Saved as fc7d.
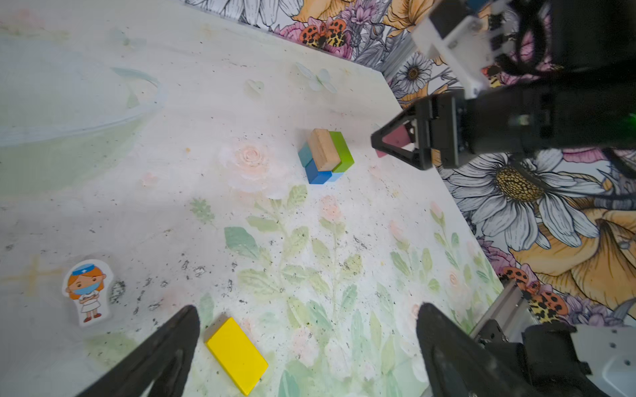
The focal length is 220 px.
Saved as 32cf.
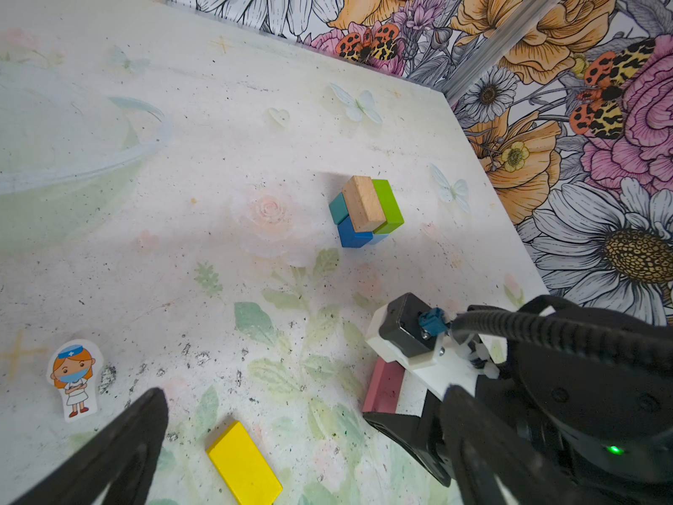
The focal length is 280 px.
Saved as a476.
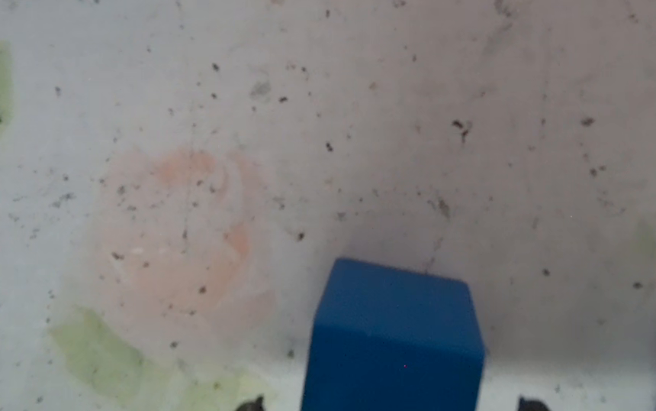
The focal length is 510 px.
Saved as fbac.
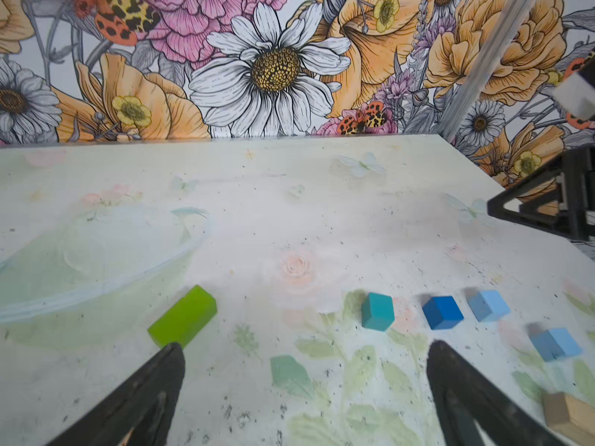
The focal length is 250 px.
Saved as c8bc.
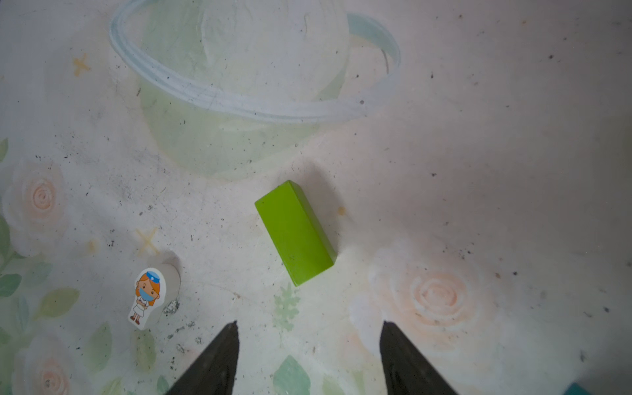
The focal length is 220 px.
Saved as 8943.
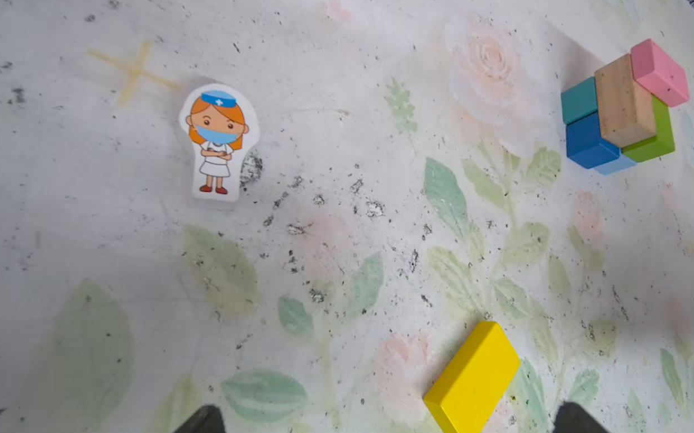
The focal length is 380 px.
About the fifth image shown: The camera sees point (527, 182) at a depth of 0.15m.
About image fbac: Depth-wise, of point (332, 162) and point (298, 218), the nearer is point (298, 218).
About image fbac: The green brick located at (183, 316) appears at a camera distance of 0.27m.
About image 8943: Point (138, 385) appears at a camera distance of 0.15m.
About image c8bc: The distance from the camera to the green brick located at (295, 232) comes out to 0.15m.
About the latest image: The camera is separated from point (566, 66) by 0.34m.
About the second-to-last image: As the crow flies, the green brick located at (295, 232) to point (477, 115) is 0.15m.
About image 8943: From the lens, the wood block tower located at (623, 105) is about 0.27m away.
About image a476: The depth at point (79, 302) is 0.13m.
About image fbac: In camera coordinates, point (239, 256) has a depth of 0.36m.
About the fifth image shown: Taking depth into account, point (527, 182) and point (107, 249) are 0.35m apart.
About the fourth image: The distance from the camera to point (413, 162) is 0.60m.
